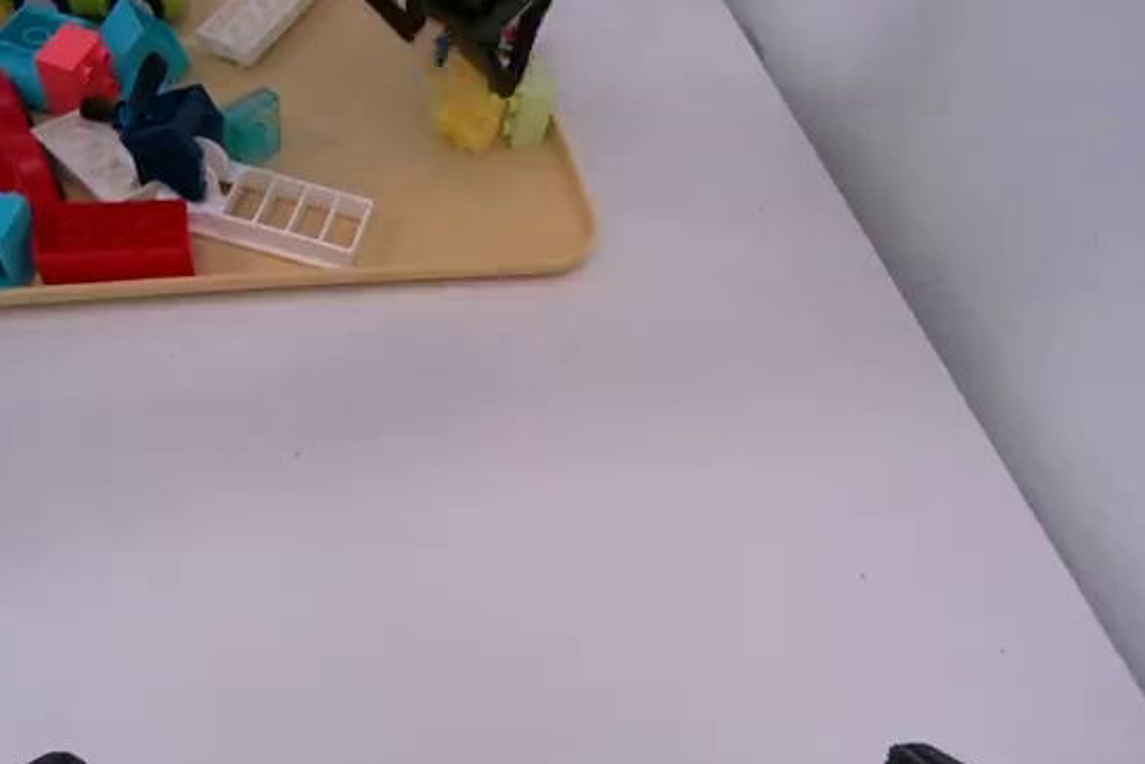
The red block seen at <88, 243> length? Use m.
Approx. 0.064 meters.

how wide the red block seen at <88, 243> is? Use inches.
Approx. 1.3 inches.

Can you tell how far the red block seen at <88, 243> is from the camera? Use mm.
Approx. 352 millimeters.

